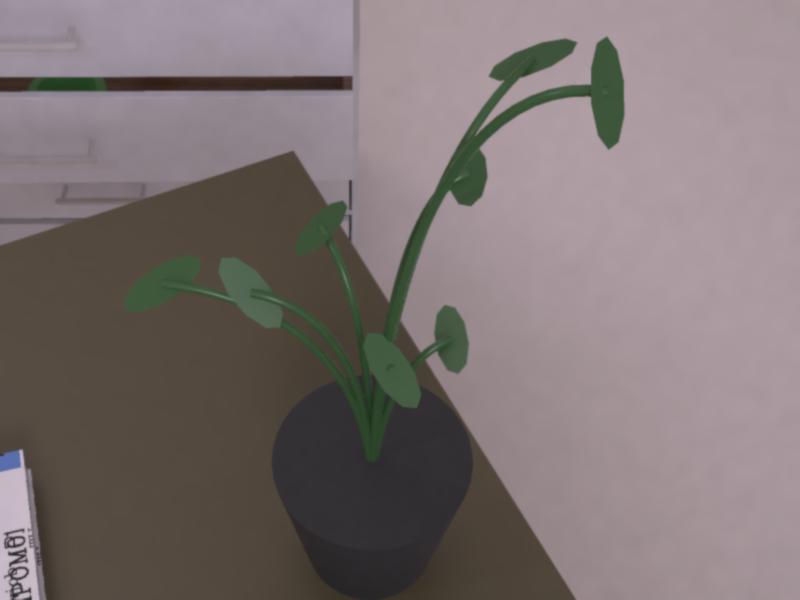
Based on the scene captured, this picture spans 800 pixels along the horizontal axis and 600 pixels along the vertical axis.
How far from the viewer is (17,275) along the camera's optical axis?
2.522 ft

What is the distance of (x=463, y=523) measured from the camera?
669 mm

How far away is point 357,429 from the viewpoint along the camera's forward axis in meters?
0.60

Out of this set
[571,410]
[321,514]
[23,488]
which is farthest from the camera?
[571,410]

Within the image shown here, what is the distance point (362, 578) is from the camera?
601 mm

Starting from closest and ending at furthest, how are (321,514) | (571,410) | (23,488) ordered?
1. (321,514)
2. (23,488)
3. (571,410)

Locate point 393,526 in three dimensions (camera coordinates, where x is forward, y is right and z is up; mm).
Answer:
(566, -3, -109)

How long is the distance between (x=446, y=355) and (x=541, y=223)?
1.56m

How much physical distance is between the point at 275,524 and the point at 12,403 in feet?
0.59

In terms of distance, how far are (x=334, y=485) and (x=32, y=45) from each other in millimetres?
862

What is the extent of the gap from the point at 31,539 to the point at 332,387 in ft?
0.60

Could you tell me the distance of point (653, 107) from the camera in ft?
7.45

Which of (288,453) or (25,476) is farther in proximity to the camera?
(25,476)

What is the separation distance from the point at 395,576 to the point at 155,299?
0.21 metres

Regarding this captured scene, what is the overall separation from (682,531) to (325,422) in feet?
4.02

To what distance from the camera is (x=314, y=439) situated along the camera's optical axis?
1.949 ft

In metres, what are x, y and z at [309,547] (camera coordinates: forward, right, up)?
(0.596, -0.046, -0.126)

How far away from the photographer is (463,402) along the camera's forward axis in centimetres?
183.2

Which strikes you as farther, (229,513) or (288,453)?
(229,513)

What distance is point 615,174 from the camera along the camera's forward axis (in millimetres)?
2153

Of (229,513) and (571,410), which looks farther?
(571,410)

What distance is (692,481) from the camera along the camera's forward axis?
5.773 ft

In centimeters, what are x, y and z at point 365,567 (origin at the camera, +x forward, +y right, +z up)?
(58.4, -1.7, -13.3)
